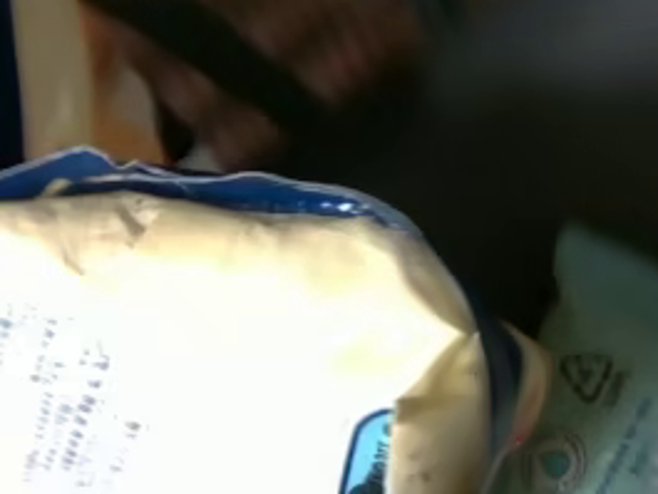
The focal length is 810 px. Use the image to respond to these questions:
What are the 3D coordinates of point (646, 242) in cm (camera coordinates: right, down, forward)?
(6.3, -0.1, 15.6)

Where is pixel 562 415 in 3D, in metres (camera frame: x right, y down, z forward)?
(0.045, 0.033, 0.152)

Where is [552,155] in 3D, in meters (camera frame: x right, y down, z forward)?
(0.046, -0.019, 0.164)

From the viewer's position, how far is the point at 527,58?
0.537 ft

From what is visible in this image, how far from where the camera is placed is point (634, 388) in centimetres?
15.0

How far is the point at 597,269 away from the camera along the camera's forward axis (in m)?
0.16

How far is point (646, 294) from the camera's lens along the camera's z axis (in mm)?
154

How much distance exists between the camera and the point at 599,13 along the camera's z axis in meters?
0.16

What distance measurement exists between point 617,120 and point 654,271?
3.2 centimetres

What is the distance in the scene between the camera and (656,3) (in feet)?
0.51

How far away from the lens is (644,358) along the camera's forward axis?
0.15 meters

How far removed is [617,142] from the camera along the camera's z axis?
15.9 centimetres

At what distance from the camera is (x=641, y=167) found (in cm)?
15.7
